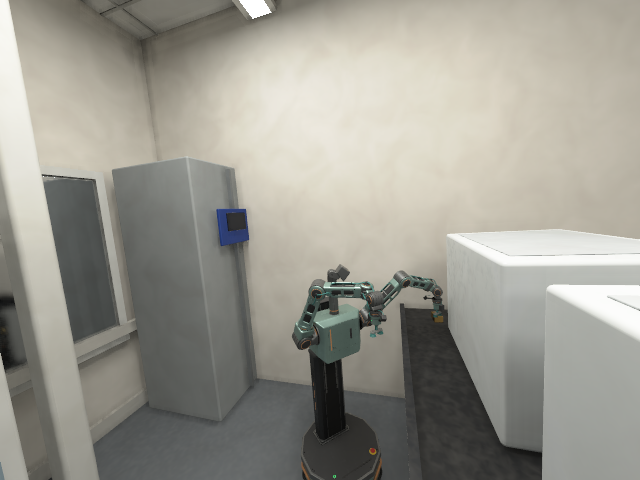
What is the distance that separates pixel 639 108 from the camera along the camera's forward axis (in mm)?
1735

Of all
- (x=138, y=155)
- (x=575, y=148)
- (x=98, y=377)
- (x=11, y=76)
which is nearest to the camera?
(x=11, y=76)

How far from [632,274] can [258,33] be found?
3.130m

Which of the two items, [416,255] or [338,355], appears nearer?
[338,355]

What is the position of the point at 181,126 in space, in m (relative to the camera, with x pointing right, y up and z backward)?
(-1.572, 1.289, -2.822)

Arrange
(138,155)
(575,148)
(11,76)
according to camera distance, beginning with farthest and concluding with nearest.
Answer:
(138,155) > (575,148) > (11,76)

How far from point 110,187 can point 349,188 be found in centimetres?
236.6

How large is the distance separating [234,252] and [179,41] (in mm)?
2368

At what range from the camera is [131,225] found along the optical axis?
7.709 feet

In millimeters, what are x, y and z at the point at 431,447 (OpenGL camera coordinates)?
(439, -817, -978)

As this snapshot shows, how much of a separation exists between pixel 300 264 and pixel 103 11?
3.142 metres

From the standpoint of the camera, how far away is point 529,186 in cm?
196.9

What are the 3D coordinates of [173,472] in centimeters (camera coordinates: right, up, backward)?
(-112.4, -178.4, -190.7)

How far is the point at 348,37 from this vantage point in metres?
2.211

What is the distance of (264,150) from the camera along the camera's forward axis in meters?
2.571

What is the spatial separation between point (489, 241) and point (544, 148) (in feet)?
4.148

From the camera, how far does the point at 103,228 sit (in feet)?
7.610

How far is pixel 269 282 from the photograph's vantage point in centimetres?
274.6

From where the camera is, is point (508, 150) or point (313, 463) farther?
point (508, 150)

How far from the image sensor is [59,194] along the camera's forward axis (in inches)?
80.20

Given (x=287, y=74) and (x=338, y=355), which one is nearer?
(x=338, y=355)

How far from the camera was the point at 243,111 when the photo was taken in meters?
2.584

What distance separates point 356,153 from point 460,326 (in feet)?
5.373
